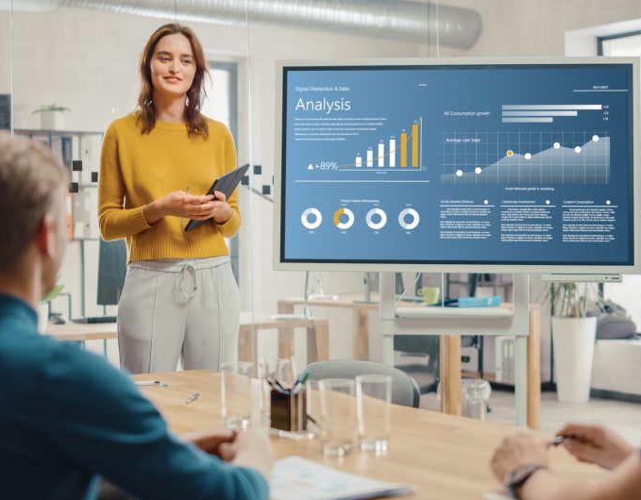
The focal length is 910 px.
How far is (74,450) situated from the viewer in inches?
44.9

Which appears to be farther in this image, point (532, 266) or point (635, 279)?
point (635, 279)

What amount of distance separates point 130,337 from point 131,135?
29.8 inches

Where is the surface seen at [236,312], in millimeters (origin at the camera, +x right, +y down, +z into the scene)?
(-312, 233, 3393)

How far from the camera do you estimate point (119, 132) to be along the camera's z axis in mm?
3414

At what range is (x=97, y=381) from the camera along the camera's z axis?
1.14m

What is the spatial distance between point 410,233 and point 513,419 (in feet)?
11.4

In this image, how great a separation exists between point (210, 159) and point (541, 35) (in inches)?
175

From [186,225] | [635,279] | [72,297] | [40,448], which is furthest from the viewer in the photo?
[635,279]

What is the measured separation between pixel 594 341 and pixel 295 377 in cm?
566

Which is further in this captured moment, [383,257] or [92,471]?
[383,257]

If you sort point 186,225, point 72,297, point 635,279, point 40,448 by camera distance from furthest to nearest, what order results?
point 635,279, point 72,297, point 186,225, point 40,448

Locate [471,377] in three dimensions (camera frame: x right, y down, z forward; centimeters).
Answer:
(126, 107, 763)

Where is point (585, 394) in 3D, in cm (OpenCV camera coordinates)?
(208, 113, 716)

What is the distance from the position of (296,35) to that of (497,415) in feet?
9.95

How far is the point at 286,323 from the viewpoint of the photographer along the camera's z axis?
539 cm

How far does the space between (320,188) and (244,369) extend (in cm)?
164

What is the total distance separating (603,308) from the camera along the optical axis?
7.31m

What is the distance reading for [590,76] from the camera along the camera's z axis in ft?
11.1

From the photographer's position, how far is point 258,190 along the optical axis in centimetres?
529

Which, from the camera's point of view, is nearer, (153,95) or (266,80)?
(153,95)

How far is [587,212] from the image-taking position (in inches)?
131

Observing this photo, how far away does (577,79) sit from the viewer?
3.37 meters
